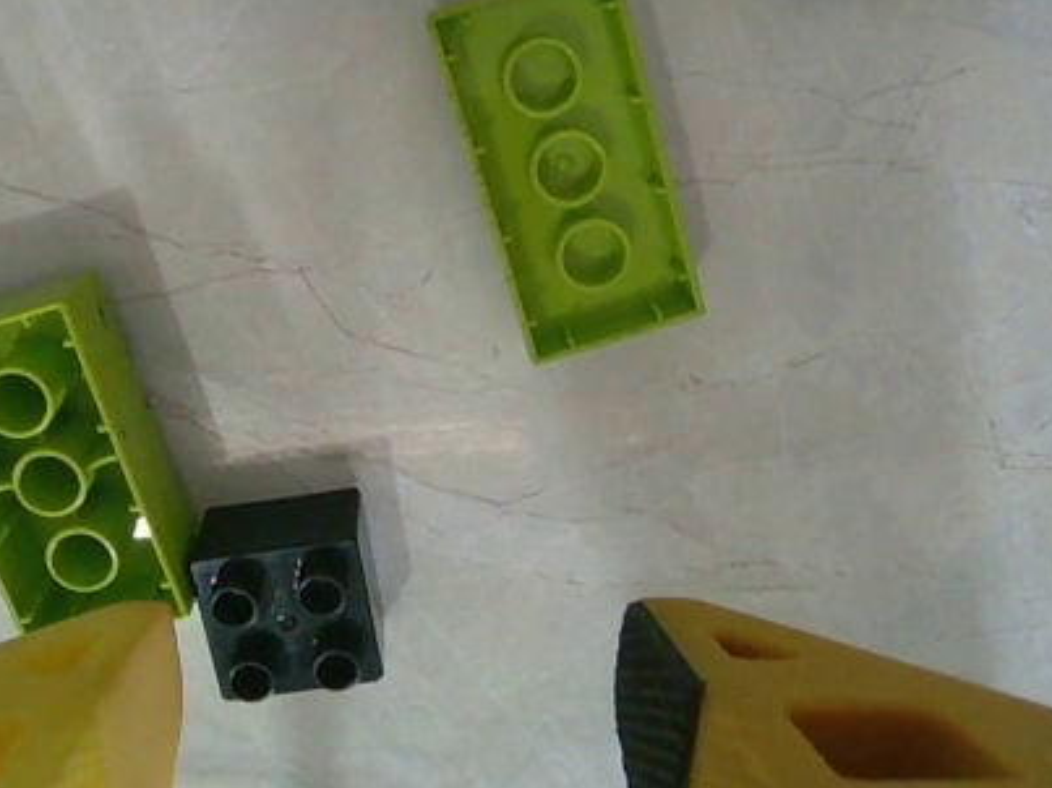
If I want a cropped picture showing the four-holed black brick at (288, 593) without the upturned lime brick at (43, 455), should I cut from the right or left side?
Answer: left
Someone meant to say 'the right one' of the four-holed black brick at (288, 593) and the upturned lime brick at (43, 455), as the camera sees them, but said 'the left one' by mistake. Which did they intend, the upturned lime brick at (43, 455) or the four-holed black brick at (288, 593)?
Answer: the four-holed black brick
